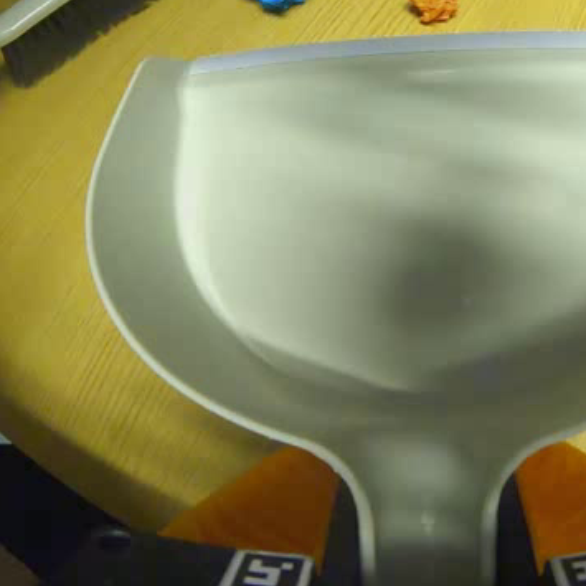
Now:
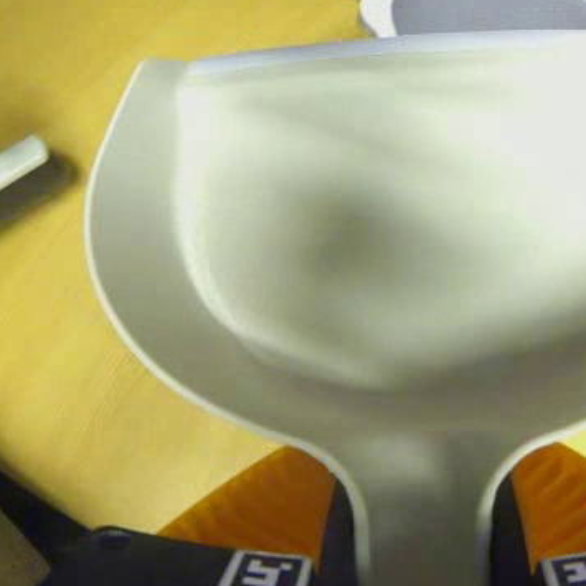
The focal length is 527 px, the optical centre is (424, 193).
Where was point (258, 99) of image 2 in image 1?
moved
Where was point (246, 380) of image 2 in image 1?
moved
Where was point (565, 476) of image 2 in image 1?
on the gripper
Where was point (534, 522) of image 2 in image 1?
on the gripper
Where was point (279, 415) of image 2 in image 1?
moved
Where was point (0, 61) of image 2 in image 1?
out of view
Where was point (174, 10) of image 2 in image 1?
out of view
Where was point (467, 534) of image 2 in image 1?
on the gripper
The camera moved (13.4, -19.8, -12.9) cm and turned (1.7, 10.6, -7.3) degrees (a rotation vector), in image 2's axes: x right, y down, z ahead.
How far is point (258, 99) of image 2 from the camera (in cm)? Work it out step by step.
In image 1: it moved, so can't triangulate
Estimated depth ~ 17.7 cm
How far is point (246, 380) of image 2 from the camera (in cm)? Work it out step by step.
In image 1: it moved, so can't triangulate
Estimated depth ~ 13.7 cm
